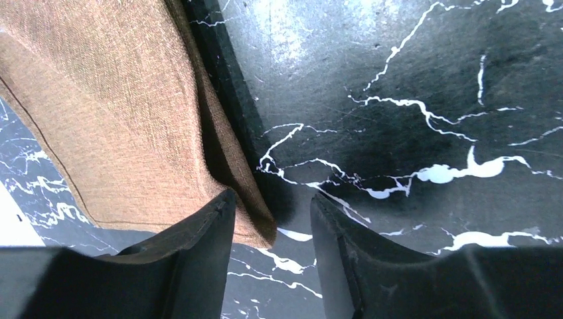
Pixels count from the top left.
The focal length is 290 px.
* **the plain brown cloth napkin at pixel (106, 89) L/R of the fingertips:** left
* **remaining stroke from the gripper tips to the plain brown cloth napkin at pixel (106, 89):** 6.7 centimetres
